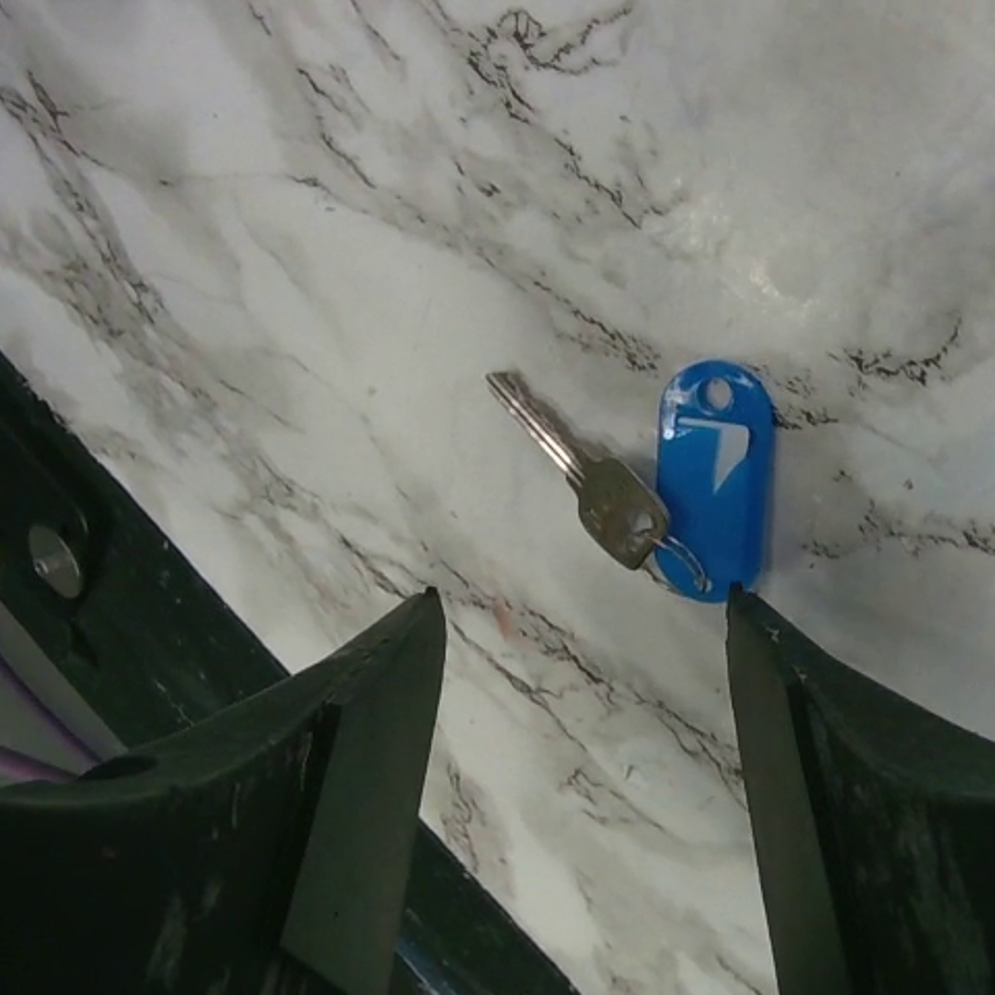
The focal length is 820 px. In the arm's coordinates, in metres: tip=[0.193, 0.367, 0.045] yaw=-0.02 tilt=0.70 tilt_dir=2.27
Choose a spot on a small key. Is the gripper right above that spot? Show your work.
Small key: pixel (622, 513)
Going straight down, the gripper lands at: (644, 560)
Offset right in the picture: about -0.005 m
Offset up in the picture: about 0.010 m
Picture right, in the arm's axes = (cos(yaw), sin(yaw)) = (cos(-0.02), sin(-0.02)) = (1.000, -0.020)
Picture up, in the arm's axes = (-sin(yaw), cos(yaw)) = (0.020, 1.000)
Move = offset right * picture right + offset up * picture up = -0.005 * (1.000, -0.020) + 0.010 * (0.020, 1.000) = (-0.005, 0.010) m
Target = tip + move = (0.193, 0.367) + (-0.005, 0.010) = (0.188, 0.377) m
Distance to move = sqrt((-0.005)^2 + 0.010^2) = 0.011 m
Lined up (within 0.02 m)? 0.011 < 0.02, so yes
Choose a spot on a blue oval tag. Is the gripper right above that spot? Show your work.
Blue oval tag: pixel (716, 415)
Going straight down, the gripper lands at: (644, 560)
Offset right in the picture: about 0.013 m
Offset up in the picture: about 0.031 m
Picture right, in the arm's axes = (cos(yaw), sin(yaw)) = (cos(-0.02), sin(-0.02)) = (1.000, -0.020)
Picture up, in the arm's axes = (-sin(yaw), cos(yaw)) = (0.020, 1.000)
Move = offset right * picture right + offset up * picture up = 0.013 * (1.000, -0.020) + 0.031 * (0.020, 1.000) = (0.014, 0.031) m
Target = tip + move = (0.193, 0.367) + (0.014, 0.031) = (0.207, 0.398) m
Distance to move = sqrt(0.014^2 + 0.031^2) = 0.034 m
Lined up (within 0.02 m)? 0.034 >= 0.02, so no
